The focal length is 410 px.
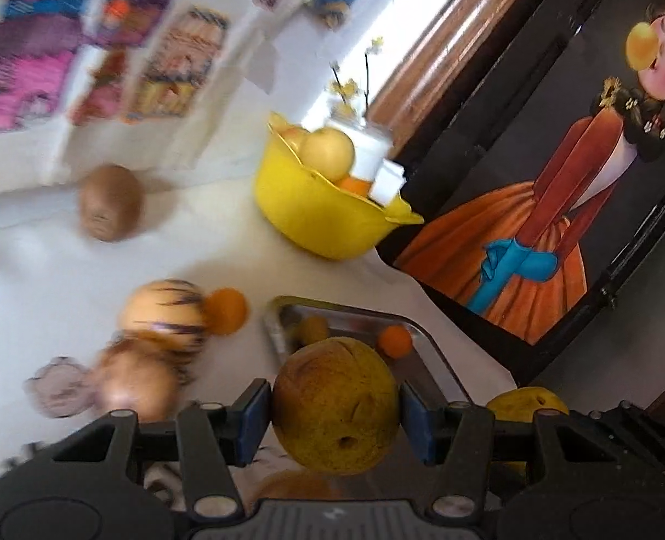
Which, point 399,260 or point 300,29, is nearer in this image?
point 300,29

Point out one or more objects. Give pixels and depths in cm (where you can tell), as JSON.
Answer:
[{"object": "metal tray", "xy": [418, 342]}, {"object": "pear", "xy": [335, 406], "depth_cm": 13.3}, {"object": "yellow bowl", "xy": [325, 206], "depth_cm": 40.8}]

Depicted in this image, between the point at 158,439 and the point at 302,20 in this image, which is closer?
the point at 158,439

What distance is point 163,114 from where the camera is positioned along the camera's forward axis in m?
0.300

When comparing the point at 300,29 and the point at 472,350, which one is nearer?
the point at 300,29

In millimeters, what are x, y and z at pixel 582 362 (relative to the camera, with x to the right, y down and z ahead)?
(915, 325, 1258)

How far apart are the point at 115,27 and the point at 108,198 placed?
0.119 meters

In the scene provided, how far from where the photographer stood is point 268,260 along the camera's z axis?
1.324ft

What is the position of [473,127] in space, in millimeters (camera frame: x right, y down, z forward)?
(276, -282, 732)

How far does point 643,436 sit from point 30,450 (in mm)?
322

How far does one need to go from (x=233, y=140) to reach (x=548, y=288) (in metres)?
0.922

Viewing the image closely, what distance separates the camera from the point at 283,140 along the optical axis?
1.300 feet

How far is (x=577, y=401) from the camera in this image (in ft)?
3.750

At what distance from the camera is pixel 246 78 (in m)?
0.377

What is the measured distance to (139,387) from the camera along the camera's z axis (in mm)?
163

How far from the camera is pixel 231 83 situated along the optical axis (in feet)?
1.162

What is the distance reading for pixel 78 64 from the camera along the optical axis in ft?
0.619

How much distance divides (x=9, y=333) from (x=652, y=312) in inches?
60.93
